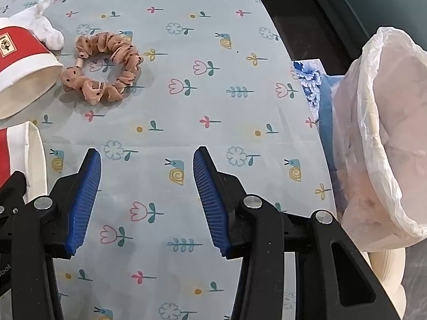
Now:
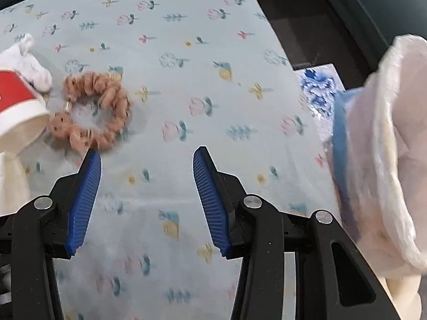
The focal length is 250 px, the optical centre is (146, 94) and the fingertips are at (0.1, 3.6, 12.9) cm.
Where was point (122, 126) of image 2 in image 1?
[132, 79]
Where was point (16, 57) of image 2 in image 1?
[28, 19]
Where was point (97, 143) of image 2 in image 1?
[108, 94]
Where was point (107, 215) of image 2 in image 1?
[114, 163]
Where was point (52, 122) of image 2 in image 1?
[65, 75]
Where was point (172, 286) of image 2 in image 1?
[177, 233]
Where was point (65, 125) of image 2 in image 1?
[78, 77]
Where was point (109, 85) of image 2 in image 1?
[121, 43]
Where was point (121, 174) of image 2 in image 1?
[129, 124]
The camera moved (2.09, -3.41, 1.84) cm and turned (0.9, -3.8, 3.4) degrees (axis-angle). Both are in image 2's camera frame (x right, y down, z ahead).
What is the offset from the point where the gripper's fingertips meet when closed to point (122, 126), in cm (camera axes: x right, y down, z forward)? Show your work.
In image 1: (132, 79)
Lens distortion: small
Corrected for the turn = (132, 79) rotated by (-0.9, 3.8, -3.4) degrees = (148, 83)
Disparity in y = 83 - 126 = -43 px
Pixels from centre = 83 - 94 = -11 px
Depth = (focal length * move down - pixels from centre * move ahead) / disparity = (250 * (-3.41) - (-11) * 1.84) / (-43) = (-852.5 - (-20.24)) / (-43) = -832.26 / (-43) = 19.4 cm
Right of the camera = (x - centre x) * depth / focal length = (122 - 146) * 19.4 / 250 = -1.9 cm
Down from the camera = (y - centre y) * depth / focal length = (126 - 94) * 19.4 / 250 = 2.5 cm
From the fingertips = (right, down, depth) - fingertips = (-1.9, 2.5, 19.4) - (0.1, 3.6, 12.9) = (-2.0, -1.1, 6.5) cm
Between the fingers? no
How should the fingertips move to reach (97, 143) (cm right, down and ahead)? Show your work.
In image 1: (108, 94)
Lens distortion: small
Corrected for the turn = (108, 94) rotated by (-0.9, 3.8, -3.4) degrees = (125, 100)
Disparity in y = 100 - 143 = -43 px
Pixels from centre = 100 - 94 = 6 px
Depth = (focal length * move down - pixels from centre * move ahead) / disparity = (250 * (-3.41) - 6 * 1.84) / (-43) = (-852.5 - 11.04) / (-43) = -863.54 / (-43) = 20.1 cm
Right of the camera: about -4.1 cm
Down from the camera: about 4.1 cm
From the fingertips = (right, down, depth) - fingertips = (-4.1, 4.1, 20.1) - (0.1, 3.6, 12.9) = (-4.2, 0.5, 7.2) cm
Between the fingers? no
